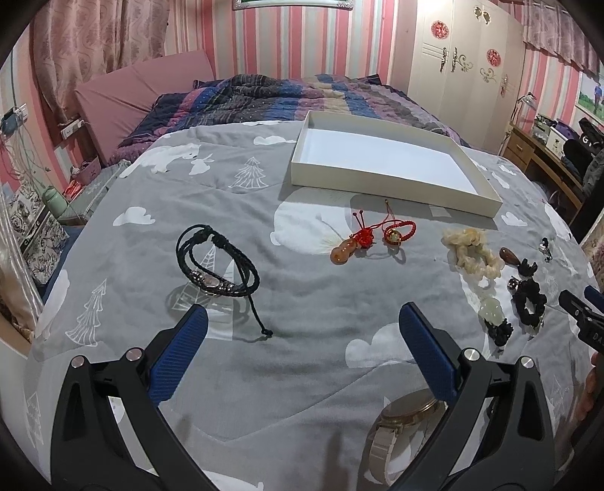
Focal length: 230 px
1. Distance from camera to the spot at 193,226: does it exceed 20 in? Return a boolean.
false
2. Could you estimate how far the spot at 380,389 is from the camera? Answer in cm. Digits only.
14.2
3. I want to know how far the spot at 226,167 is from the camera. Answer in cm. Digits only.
33.1
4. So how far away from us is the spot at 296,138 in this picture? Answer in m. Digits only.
0.403
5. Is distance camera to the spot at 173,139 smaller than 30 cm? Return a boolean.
false
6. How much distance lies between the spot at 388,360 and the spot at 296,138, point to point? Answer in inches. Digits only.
15.1
